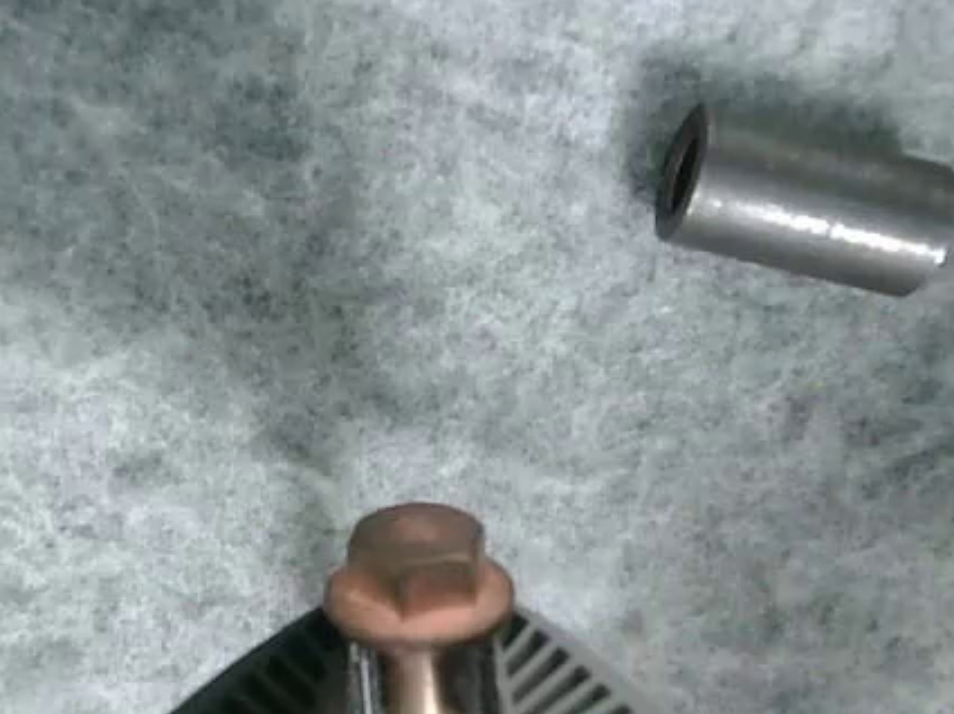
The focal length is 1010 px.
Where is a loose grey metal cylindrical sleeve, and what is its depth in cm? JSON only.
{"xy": [806, 198], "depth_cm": 12.6}
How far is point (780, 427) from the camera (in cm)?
15.0
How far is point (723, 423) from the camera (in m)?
0.15
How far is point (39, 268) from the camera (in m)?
0.14
